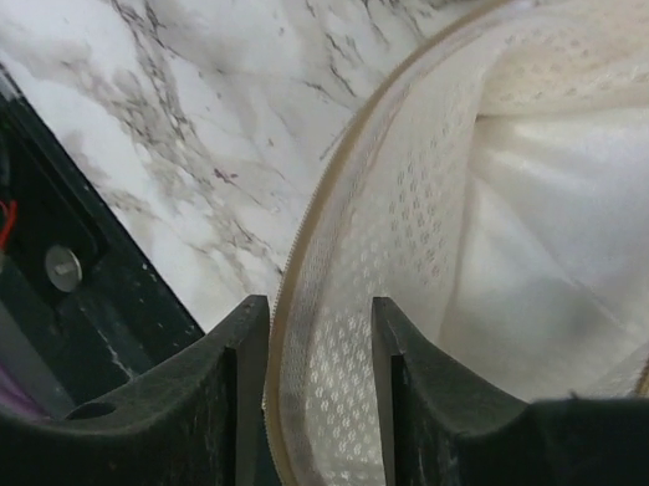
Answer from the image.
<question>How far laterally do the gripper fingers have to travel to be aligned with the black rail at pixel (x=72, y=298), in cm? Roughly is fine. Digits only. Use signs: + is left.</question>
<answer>16</answer>
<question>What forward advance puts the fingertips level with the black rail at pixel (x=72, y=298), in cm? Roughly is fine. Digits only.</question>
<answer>11</answer>
